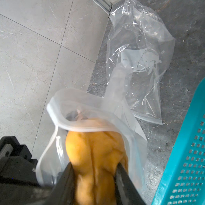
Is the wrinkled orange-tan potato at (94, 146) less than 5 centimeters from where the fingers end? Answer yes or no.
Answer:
yes
